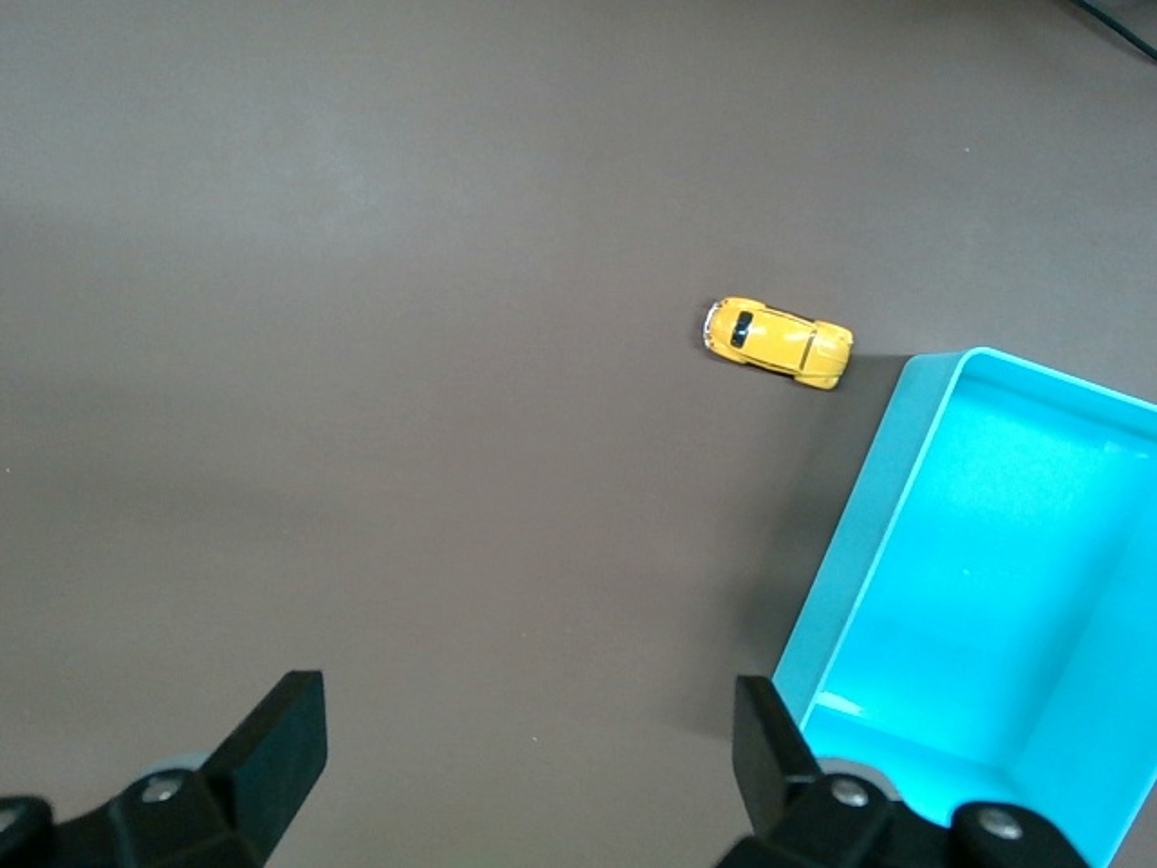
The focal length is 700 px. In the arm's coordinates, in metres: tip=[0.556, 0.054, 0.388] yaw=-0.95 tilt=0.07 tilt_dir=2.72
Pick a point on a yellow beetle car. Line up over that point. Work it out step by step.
Yellow beetle car: at (749, 333)
Spot straight below the gripper: (593, 437)
Offset right in the image ≈ 0.114 m
Offset up in the image ≈ 0.079 m
Image right, in the arm's axes = (cos(yaw), sin(yaw)) = (cos(-0.95), sin(-0.95)) = (0.582, -0.813)
Image up, in the arm's axes = (-sin(yaw), cos(yaw)) = (0.813, 0.582)
Move = offset right × image right + offset up × image up = 0.114 × (0.582, -0.813) + 0.079 × (0.813, 0.582) = (0.131, -0.047) m
Target = tip + move = (0.556, 0.054) + (0.131, -0.047) = (0.687, 0.007) m
Distance to move = √(0.131² + (-0.047)²) = 0.139 m
Lined up before the move (within 0.02 m)? 0.139 ≥ 0.02, so no
